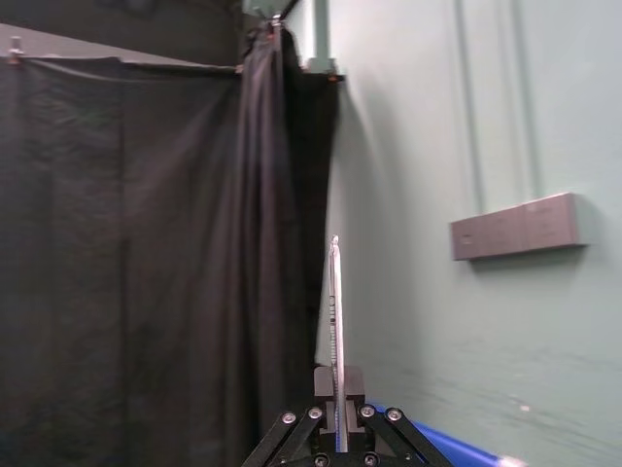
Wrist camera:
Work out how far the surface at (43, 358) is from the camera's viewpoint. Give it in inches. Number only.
41.1
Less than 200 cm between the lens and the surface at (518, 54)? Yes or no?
yes
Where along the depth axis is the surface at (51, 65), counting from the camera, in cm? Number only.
117.0
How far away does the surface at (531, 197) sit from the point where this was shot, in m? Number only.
0.711
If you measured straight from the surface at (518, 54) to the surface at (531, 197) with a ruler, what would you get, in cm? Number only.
28.6
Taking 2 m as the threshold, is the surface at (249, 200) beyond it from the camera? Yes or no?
no
